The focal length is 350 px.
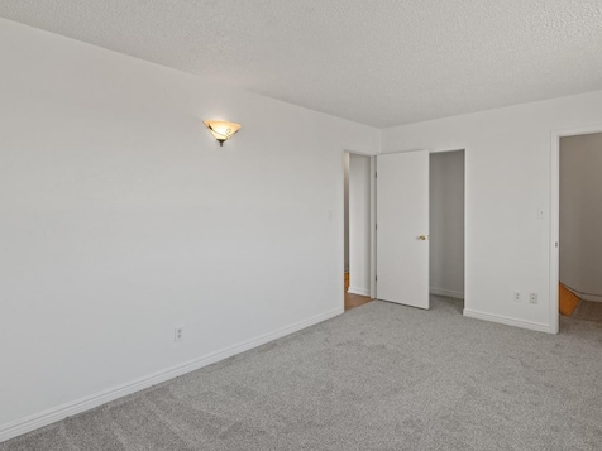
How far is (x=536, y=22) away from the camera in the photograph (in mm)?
1868

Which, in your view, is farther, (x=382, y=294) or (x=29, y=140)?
(x=382, y=294)

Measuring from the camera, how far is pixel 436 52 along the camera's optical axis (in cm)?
230

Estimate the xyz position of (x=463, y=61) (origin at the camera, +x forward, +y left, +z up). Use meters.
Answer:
(2.44, -1.21, 1.22)

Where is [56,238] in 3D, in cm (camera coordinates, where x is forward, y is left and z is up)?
(233, 151, -7)

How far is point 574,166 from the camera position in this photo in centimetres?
452

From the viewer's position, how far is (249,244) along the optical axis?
333cm

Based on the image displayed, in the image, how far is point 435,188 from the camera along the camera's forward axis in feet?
16.9

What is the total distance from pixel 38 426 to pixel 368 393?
2072mm

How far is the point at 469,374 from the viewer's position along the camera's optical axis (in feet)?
8.70

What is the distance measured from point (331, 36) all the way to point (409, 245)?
3.01 metres

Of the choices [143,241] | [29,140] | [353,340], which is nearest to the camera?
[29,140]

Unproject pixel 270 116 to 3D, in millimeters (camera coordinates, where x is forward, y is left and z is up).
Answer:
(3459, 292, 1080)

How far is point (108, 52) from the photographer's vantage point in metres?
2.48

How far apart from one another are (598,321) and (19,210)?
210 inches

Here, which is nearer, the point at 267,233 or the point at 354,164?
the point at 267,233

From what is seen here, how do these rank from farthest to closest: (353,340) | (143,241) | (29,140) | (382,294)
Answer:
(382,294)
(353,340)
(143,241)
(29,140)

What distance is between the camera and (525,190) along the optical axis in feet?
11.5

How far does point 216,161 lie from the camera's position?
307 centimetres

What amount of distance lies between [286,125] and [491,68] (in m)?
1.95

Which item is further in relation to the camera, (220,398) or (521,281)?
(521,281)

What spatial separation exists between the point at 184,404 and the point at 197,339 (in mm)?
616

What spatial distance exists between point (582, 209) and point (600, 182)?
410mm
